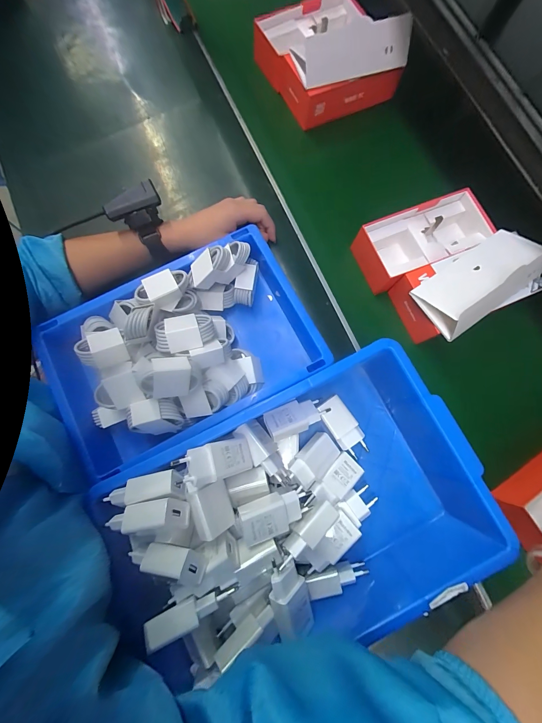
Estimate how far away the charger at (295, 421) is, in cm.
35.3
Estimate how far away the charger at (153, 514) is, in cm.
26.9
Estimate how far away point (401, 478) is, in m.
0.259
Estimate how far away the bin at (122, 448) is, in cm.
34.8
